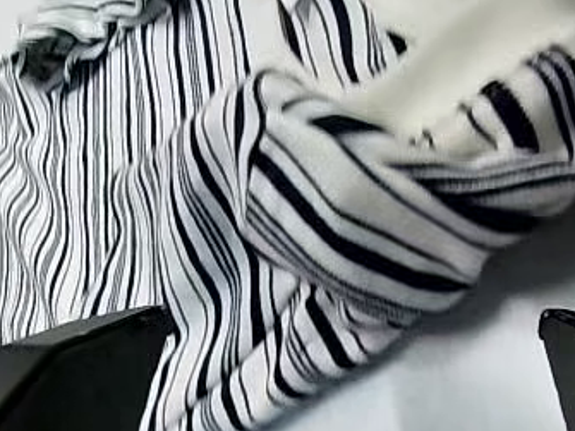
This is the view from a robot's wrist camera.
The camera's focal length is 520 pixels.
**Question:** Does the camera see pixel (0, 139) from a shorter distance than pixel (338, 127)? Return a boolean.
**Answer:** False

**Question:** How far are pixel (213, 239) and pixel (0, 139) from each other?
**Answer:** 263 millimeters

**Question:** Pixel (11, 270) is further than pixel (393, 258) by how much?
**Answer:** 223 millimeters

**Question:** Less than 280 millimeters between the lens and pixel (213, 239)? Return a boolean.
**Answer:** True

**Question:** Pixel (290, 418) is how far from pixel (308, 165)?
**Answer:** 84 millimeters

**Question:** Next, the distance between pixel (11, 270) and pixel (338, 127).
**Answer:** 277 millimeters

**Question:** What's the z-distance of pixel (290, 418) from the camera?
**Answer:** 150 millimeters

